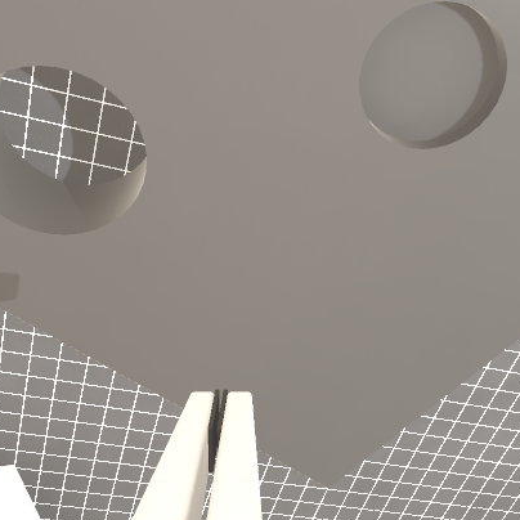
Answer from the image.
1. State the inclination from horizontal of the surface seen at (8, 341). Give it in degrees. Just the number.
0
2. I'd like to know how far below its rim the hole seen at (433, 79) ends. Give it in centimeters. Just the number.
0.7
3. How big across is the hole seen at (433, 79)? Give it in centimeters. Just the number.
4.3
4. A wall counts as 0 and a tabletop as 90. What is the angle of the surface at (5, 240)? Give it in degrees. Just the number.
90
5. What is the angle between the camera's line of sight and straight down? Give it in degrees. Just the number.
33
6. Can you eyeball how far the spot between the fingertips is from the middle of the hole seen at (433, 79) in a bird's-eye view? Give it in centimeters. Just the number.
7.6
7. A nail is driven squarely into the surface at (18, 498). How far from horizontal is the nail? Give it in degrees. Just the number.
0
